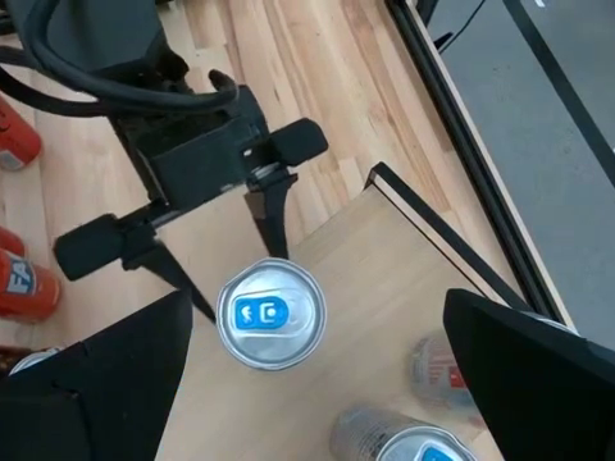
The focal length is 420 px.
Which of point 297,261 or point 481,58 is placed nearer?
point 297,261

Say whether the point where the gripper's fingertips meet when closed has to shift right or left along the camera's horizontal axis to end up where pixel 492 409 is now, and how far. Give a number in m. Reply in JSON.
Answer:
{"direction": "right", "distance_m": 0.035}

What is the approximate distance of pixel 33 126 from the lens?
0.526m

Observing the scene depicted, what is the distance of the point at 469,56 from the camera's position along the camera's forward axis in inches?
67.71

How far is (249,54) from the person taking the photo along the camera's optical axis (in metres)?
0.587

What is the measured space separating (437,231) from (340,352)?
119mm

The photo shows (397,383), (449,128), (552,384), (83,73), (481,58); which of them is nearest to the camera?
(552,384)

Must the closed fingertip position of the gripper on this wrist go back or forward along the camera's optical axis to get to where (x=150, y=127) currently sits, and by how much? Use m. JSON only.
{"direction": "forward", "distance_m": 0.121}

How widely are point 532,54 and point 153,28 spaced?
76.87 inches

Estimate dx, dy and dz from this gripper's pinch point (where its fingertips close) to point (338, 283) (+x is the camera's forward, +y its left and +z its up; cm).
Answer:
(22.8, -2.1, -2.4)

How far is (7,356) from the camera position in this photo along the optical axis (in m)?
0.370

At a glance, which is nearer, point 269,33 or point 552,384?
point 552,384

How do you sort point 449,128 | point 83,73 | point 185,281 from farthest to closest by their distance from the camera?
point 449,128, point 185,281, point 83,73

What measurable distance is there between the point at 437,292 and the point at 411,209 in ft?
0.233

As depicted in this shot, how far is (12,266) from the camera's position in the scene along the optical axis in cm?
36.9

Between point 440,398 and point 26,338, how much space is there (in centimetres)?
43.5

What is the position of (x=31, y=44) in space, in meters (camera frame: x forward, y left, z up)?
(0.156, 0.109, 0.074)

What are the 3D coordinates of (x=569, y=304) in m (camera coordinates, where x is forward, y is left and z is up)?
(1.390, -0.852, -0.240)

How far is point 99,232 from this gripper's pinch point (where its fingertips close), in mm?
177

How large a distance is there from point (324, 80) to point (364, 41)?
9.1cm

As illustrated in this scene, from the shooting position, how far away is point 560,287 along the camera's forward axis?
1408 millimetres

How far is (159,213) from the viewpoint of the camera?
0.257 m

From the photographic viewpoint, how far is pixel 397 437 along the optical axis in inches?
7.05

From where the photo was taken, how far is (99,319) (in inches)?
17.81

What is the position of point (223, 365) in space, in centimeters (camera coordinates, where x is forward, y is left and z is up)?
(31.0, 6.4, -10.2)

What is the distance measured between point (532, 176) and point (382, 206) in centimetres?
140.8

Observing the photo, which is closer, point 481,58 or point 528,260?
point 528,260
